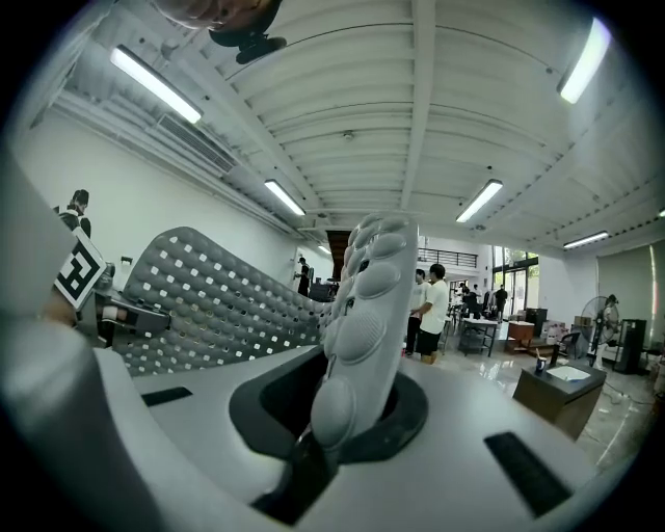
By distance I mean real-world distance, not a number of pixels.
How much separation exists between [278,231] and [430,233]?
3789mm

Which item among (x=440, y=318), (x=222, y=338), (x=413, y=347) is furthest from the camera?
(x=413, y=347)

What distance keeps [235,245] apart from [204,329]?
128.99 inches

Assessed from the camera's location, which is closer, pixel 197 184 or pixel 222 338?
pixel 222 338

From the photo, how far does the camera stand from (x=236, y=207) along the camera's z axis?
272.7 cm

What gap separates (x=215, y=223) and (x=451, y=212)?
440.2 centimetres

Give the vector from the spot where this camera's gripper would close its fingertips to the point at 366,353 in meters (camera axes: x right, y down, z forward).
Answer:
(0.021, -0.014, -0.041)

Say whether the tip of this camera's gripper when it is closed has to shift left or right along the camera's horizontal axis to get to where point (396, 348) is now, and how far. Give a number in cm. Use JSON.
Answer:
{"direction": "right", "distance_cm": 3.5}

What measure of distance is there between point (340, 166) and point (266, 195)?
1.76 meters

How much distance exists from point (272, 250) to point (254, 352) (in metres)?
4.04

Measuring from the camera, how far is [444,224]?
306.1 cm

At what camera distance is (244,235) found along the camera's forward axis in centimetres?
307.6

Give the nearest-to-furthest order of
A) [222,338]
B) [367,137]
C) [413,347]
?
[222,338], [367,137], [413,347]

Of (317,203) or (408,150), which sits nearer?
(408,150)

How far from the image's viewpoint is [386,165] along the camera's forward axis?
70.72 inches

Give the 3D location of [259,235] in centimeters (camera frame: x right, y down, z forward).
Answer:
(-178.3, -75.3, 347.3)

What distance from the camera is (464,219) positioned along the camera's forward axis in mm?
2052

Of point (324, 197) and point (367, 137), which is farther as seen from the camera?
point (324, 197)

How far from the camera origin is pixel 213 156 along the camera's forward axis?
4.902ft

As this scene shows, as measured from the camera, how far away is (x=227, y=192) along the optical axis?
2.14 metres

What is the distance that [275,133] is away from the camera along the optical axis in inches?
56.10

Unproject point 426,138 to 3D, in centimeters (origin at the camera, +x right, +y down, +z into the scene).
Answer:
(95.3, -133.4, 122.2)

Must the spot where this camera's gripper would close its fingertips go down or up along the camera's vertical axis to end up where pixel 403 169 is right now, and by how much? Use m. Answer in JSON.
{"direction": "up", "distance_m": 1.346}

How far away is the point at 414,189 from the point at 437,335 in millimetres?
2147

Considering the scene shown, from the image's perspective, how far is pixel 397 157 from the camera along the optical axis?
1611mm

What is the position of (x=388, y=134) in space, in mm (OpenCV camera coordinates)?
(561, -1394, 1315)

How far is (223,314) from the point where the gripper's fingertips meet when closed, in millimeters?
232
